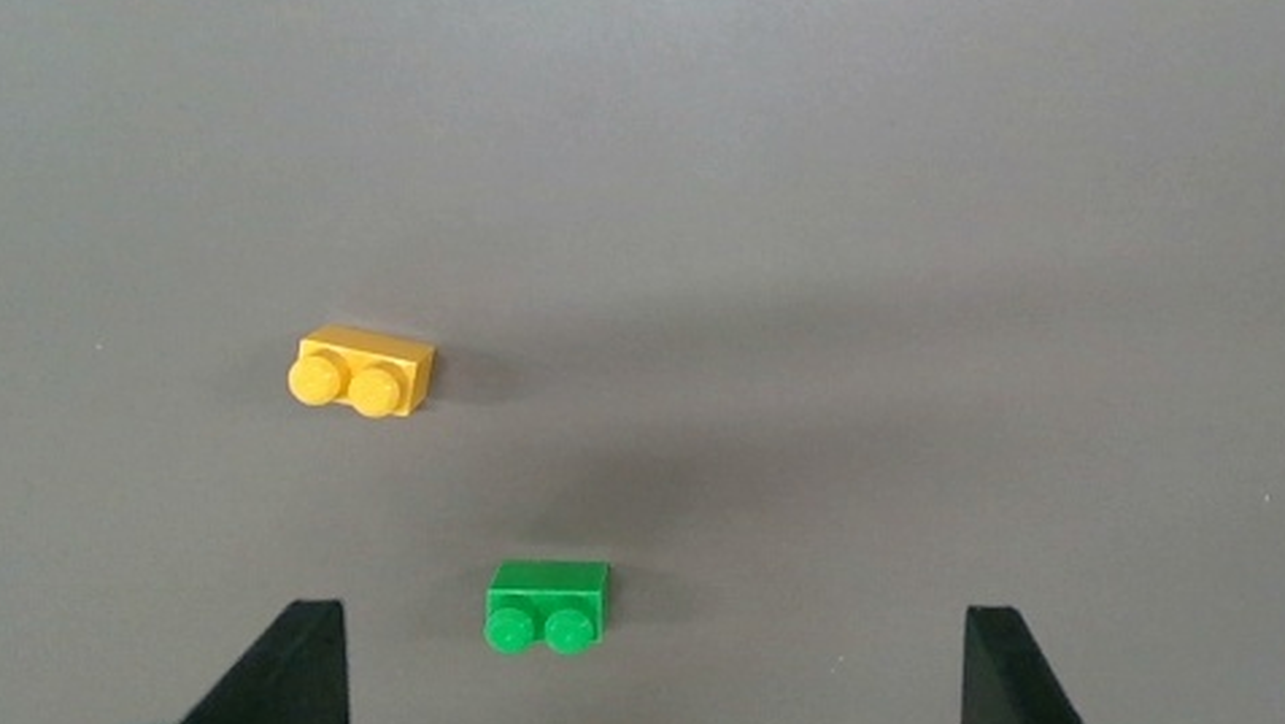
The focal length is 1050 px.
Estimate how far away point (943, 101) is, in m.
0.578
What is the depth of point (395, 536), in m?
0.605
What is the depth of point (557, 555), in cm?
60.8
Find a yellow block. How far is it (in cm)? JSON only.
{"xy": [363, 371], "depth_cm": 54.2}
